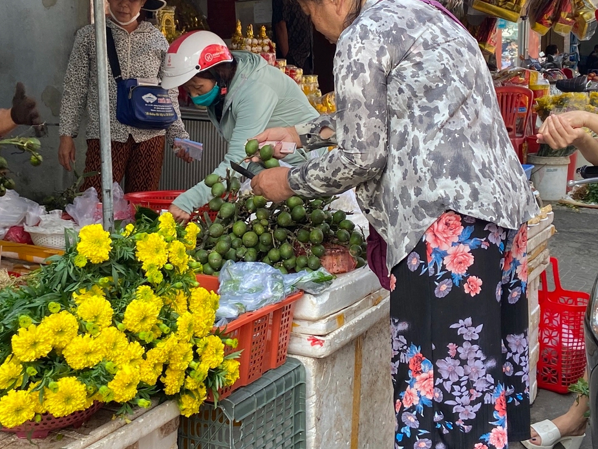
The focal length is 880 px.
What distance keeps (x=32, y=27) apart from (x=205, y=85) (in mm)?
3180

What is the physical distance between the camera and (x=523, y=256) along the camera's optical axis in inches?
106

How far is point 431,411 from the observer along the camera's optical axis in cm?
253

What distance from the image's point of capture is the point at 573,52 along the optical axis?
19.6 meters

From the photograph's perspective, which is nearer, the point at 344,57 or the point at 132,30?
the point at 344,57

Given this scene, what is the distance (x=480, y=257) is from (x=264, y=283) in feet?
2.13

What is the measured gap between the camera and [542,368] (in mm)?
4300

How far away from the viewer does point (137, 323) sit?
2117 millimetres

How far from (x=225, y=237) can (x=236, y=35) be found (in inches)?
156

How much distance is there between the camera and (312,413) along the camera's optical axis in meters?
2.80

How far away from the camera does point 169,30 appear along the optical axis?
604 centimetres

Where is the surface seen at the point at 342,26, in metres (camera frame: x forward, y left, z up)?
(2.58, -0.13, 0.59)

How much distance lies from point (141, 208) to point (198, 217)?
0.92ft

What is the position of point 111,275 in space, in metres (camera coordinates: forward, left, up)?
(2.26, 0.48, -0.13)

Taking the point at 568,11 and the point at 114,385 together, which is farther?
the point at 568,11

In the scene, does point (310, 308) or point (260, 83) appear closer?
point (310, 308)

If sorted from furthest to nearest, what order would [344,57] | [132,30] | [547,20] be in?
[547,20] → [132,30] → [344,57]

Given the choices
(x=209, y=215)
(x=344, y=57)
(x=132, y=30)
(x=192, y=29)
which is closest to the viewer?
(x=344, y=57)

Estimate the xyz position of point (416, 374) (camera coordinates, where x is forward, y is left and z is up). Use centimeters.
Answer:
(255, -33, -42)

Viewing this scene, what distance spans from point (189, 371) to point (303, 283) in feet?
2.05

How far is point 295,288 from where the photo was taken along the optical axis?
276 centimetres

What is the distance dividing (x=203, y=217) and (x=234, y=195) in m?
0.23

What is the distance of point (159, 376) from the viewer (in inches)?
87.1
